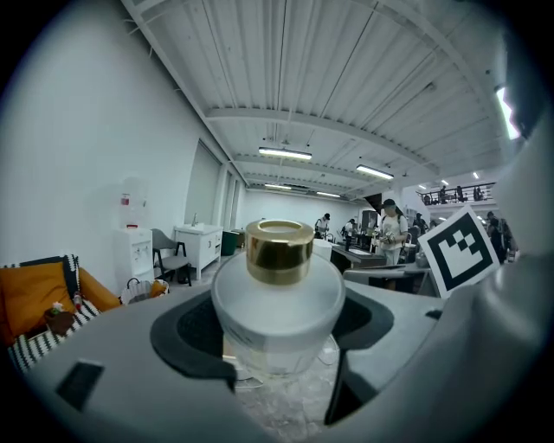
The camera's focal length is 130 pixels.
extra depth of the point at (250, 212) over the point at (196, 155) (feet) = 10.0
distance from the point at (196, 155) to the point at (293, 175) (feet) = 11.3
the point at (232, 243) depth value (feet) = 10.6
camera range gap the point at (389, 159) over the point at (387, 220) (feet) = 3.2
